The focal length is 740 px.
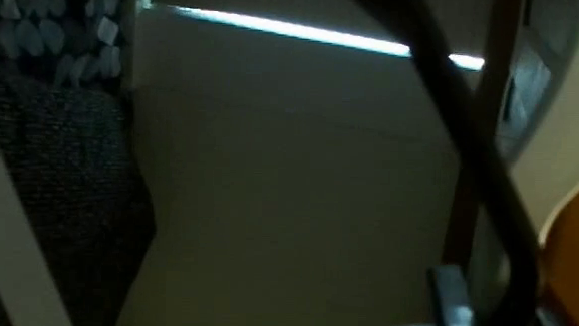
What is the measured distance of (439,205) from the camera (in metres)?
1.363

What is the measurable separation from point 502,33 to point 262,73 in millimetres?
437

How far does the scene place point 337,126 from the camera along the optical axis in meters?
1.367

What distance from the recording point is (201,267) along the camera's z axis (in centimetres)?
149.9

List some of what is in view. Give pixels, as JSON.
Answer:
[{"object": "black hanger", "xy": [449, 78]}]

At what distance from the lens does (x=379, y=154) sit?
1364 mm

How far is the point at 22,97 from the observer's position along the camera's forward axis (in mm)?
904

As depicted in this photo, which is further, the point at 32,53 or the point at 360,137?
the point at 360,137

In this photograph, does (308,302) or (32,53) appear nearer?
(32,53)

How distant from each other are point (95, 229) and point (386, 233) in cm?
58.4

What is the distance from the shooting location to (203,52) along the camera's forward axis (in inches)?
54.58

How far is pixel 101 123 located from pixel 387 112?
20.34 inches

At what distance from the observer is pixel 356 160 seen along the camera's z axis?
54.17 inches

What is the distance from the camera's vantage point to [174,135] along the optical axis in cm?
143.9

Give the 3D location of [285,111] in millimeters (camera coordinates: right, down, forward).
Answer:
(-5, -93, 1381)

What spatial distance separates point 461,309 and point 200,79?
1291mm

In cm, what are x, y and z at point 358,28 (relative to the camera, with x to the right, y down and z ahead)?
(12.4, -23.5, 131.5)
